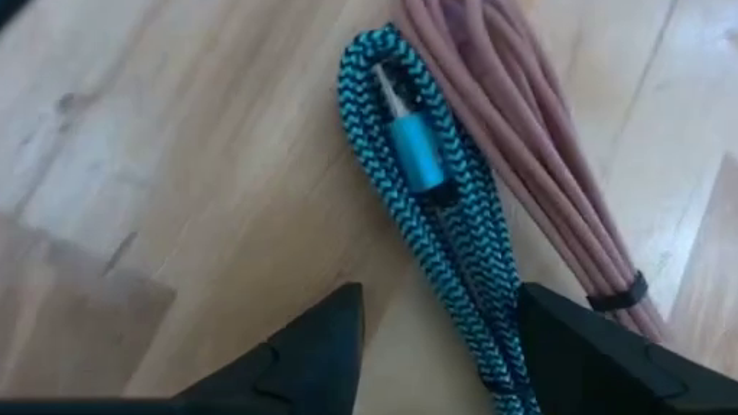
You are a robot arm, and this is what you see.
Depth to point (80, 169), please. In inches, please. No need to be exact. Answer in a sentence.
In this image, the depth of point (80, 169) is roughly 4 in.
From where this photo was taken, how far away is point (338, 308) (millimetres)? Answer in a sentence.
Point (338, 308) lies at roughly 90 mm from the camera.
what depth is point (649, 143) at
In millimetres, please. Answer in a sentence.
The estimated depth of point (649, 143) from the camera is 139 mm.
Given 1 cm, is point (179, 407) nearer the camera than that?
nope
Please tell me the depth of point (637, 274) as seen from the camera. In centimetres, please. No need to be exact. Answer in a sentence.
In this image, the depth of point (637, 274) is roughly 11 cm.
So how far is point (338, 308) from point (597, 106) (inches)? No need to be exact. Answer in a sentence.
Between point (338, 308) and point (597, 106), the distance is 4 in.
